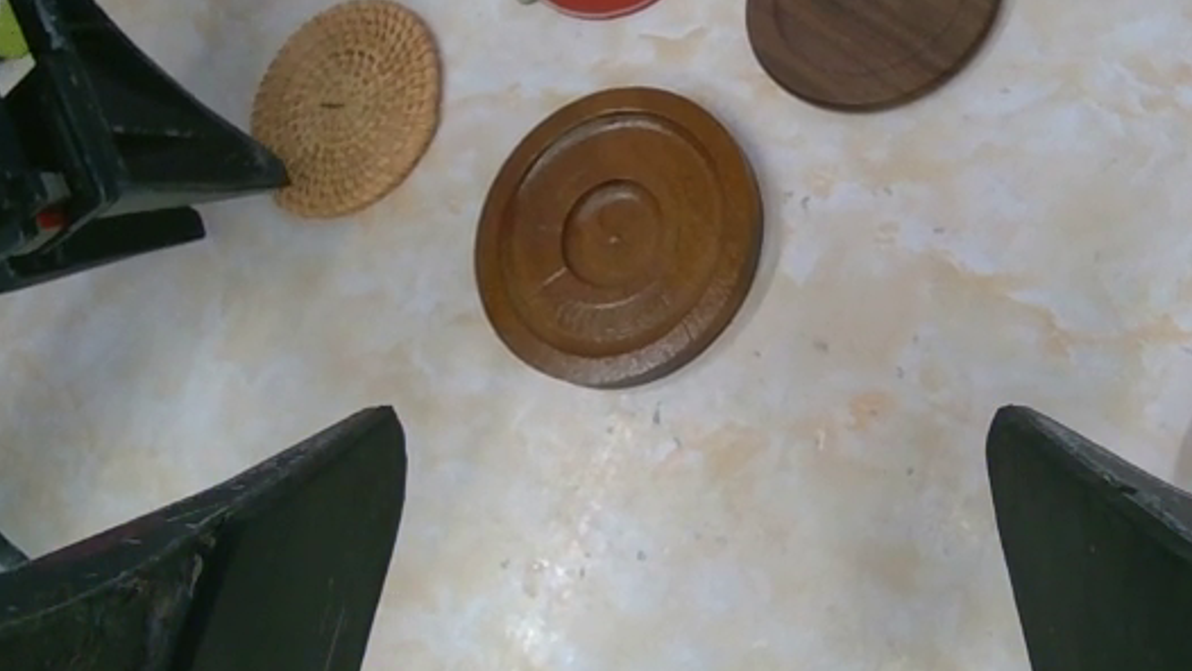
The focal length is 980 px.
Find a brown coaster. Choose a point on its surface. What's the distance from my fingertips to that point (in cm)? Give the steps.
Where the fingertips would meet: at (695, 428), depth ≈ 14.9 cm
Brown coaster: at (617, 245), depth ≈ 34.9 cm
Forward = object depth - fingertip depth = 34.9 - 14.9 = 20.0 cm
Right of the fingertips ≈ -3.3 cm
Down from the fingertips ≈ -3.7 cm
Total distance = sqrt(forward^2 + right^2 + down^2) = sqrt(20.0^2 + (-3.3)^2 + (-3.7)^2) = 20.6 cm
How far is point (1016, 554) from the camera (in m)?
0.136
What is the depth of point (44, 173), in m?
0.311
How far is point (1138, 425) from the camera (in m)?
0.279
